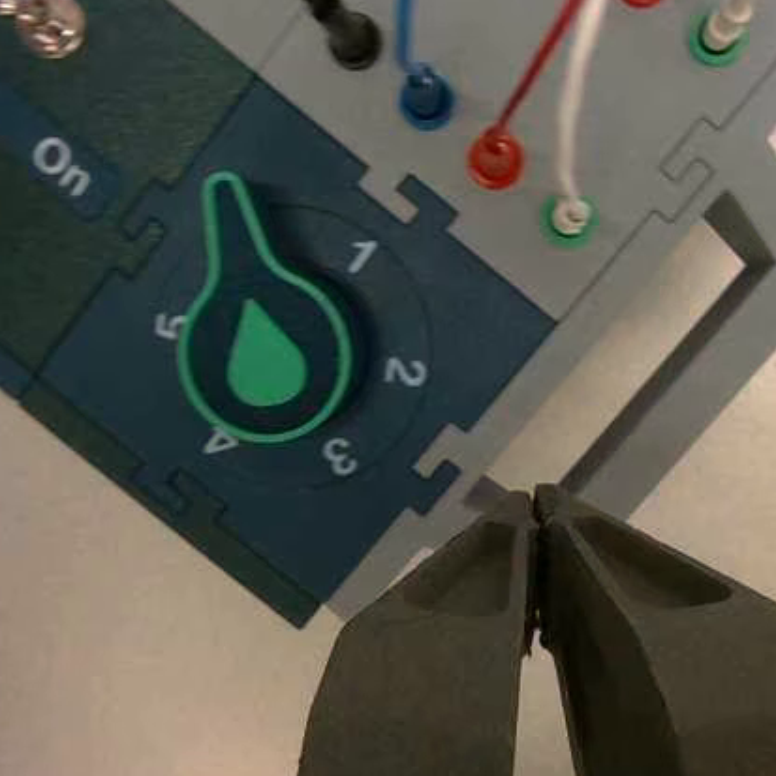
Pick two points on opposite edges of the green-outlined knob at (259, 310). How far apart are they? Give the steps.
Actual size ≈ 3.7 cm
Opposite edges: (196, 300), (346, 324)
Apparent size = √((346 - 196)² + (324 - 300)²) = 152 px
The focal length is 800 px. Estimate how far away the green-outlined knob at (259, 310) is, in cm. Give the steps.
Distance from the camera = focal length × actual size / apparent size = 800 × 3.7 / 152 = 19.5 cm
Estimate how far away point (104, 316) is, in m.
0.215
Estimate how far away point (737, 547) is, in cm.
29.9
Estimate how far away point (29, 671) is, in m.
0.312
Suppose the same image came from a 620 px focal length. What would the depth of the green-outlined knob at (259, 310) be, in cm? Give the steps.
Distance from the camera = focal length × actual size / apparent size = 620 × 3.7 / 152 = 15.1 cm
